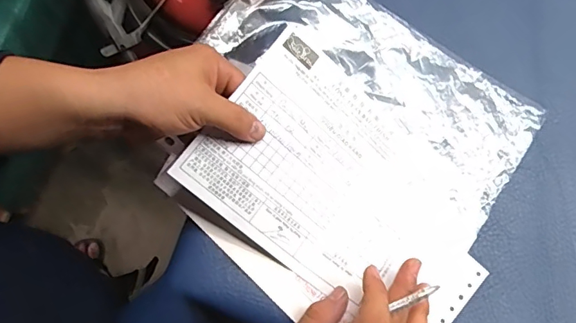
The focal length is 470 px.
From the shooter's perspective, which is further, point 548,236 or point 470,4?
point 470,4

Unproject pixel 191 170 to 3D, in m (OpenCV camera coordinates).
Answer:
(-0.074, 0.007, 0.358)

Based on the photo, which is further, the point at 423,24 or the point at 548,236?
the point at 423,24

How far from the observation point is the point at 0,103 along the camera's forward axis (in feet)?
0.96

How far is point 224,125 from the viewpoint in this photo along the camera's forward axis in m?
0.34

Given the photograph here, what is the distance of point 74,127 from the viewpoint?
12.58 inches

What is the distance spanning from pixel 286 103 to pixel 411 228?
15.0 centimetres

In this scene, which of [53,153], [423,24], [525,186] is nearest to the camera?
[525,186]

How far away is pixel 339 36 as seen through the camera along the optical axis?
44.2cm

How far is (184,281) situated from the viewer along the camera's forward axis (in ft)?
1.22

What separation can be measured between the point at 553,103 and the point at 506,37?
0.270 ft

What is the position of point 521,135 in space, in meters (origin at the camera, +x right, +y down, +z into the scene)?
(0.211, -0.024, 0.425)

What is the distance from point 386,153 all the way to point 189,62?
184mm

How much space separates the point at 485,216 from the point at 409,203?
0.221ft

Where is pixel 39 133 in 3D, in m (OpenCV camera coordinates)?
(-0.169, -0.019, 0.316)

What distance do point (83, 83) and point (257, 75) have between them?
12.7 centimetres

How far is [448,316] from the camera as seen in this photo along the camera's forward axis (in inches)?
14.99

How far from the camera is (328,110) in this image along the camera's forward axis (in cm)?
39.2

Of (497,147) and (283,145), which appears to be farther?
(497,147)

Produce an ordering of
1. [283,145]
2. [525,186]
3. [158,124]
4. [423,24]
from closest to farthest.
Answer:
1. [158,124]
2. [283,145]
3. [525,186]
4. [423,24]

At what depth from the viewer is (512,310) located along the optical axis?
0.39m

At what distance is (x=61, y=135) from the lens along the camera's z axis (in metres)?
0.32

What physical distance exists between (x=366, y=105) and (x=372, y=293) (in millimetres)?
158
